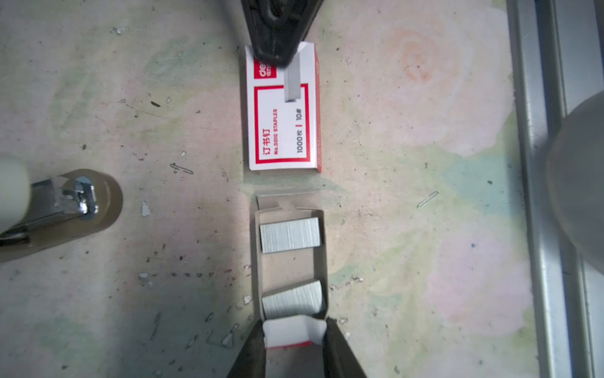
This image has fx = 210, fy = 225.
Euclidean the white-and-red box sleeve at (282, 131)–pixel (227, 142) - 3.2 centimeters
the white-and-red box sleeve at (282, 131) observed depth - 9.2 centimeters
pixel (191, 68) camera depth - 11.0 centimeters
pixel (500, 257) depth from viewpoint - 10.0 centimeters
